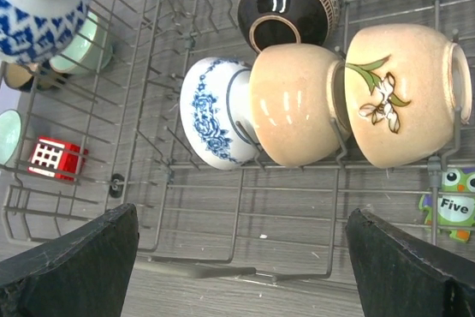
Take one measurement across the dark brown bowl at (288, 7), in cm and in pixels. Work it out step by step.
Physical span ≈ 10.5 cm
Edge pixels: (237, 7), (340, 7)
Apparent span = 340 - 237 = 103 px
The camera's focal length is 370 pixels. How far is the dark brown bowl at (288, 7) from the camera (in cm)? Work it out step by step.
Distance = focal length · physical span / apparent span = 370 · 10.5 / 103 = 37.7 cm
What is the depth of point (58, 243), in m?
0.101
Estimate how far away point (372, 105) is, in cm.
26.0
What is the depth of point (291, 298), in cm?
38.9
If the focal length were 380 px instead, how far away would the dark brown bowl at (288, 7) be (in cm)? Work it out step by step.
Distance = focal length · physical span / apparent span = 380 · 10.5 / 103 = 38.7 cm
